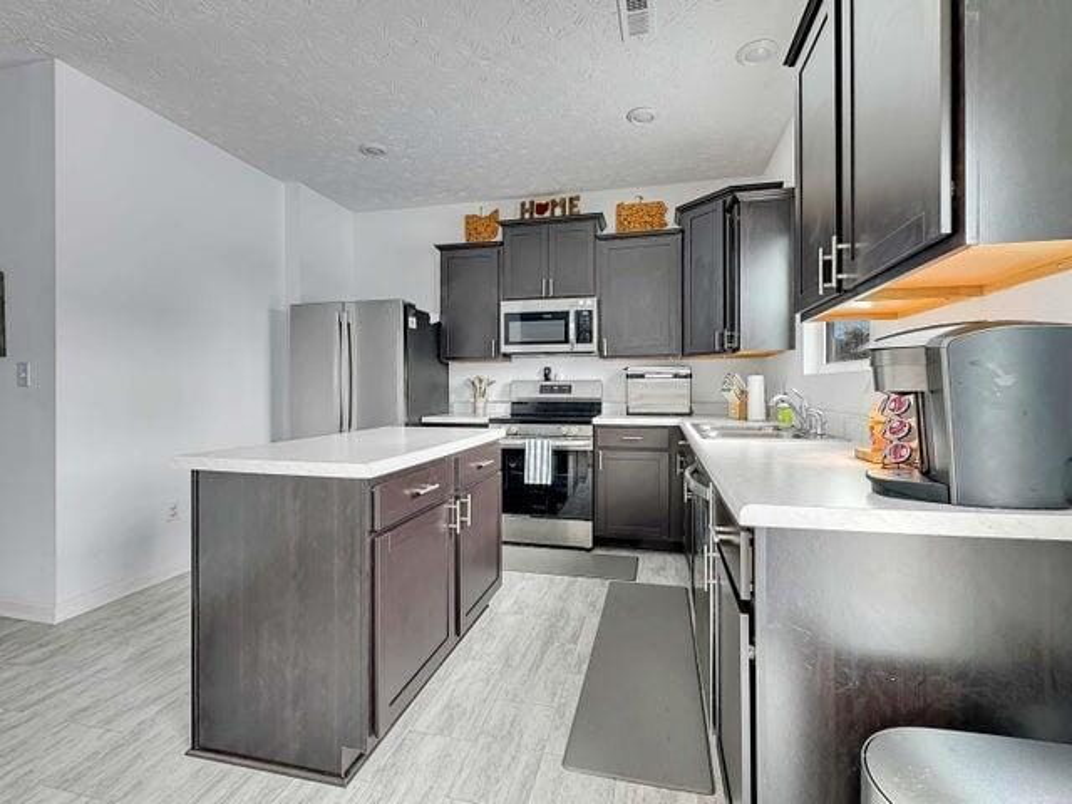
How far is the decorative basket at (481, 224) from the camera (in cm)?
451.6
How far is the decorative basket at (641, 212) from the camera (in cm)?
414.1
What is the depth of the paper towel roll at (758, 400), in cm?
356.8
